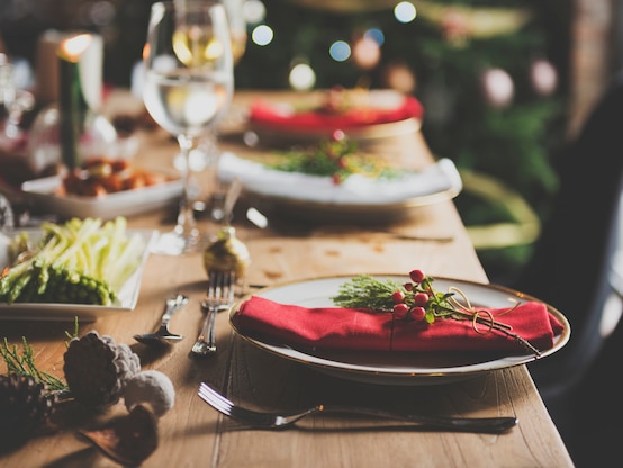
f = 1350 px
Question: What's the distance to the silver fork located at (349, 410) from the camera position?
Answer: The z-distance from the camera to the silver fork located at (349, 410) is 0.940 meters.

Question: For this image, determine the depth of the red cloth napkin located at (390, 330).
Answer: From the look of it, the red cloth napkin located at (390, 330) is 1.003 meters from the camera.

Question: Give me the range from the camera to the pine cone located at (98, 369).
Answer: The distance from the camera to the pine cone located at (98, 369) is 0.935 meters.

Question: Compare the depth of the white dinner plate located at (391, 359) and the spot at (193, 33); which is closer to the camera?
Answer: Comparing how far the white dinner plate located at (391, 359) and the spot at (193, 33) are from the camera, the nearer is the white dinner plate located at (391, 359).

Question: Determine the distance from the pine cone located at (98, 369) to the silver fork located at (349, 410).
Answer: The Euclidean distance from the pine cone located at (98, 369) to the silver fork located at (349, 410) measures 0.176 meters.

Question: Camera distance of the pine sprig located at (418, 304)?
Answer: The z-distance from the camera to the pine sprig located at (418, 304) is 1.022 meters.

